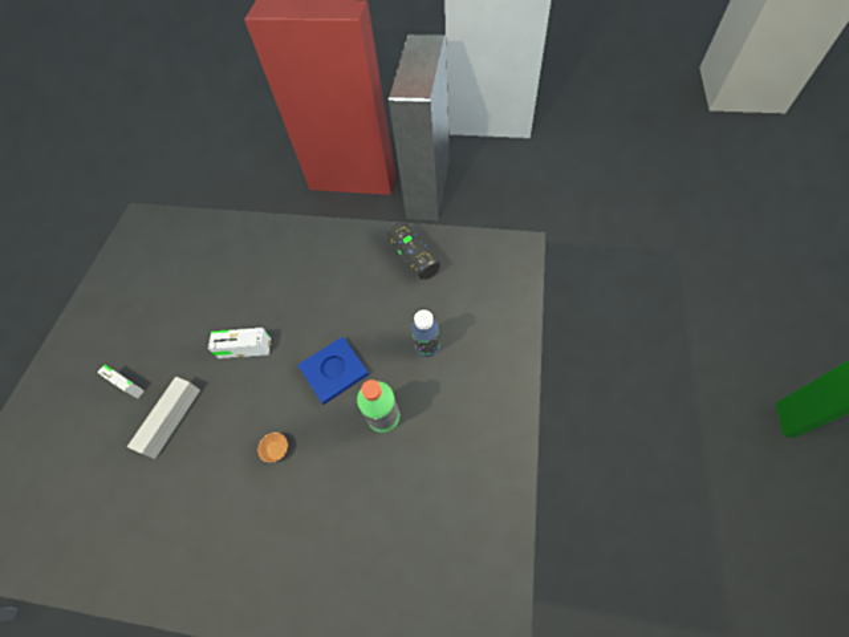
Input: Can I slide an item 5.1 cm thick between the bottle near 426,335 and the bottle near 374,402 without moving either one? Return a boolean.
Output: True
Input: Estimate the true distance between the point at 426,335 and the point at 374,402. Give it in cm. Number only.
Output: 15.7
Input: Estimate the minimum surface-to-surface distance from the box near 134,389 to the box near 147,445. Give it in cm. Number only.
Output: 7.1
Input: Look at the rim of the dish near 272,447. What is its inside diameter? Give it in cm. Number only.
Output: 4.8
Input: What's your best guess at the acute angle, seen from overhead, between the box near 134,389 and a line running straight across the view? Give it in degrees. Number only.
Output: 30
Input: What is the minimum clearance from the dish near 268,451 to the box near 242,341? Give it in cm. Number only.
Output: 16.6
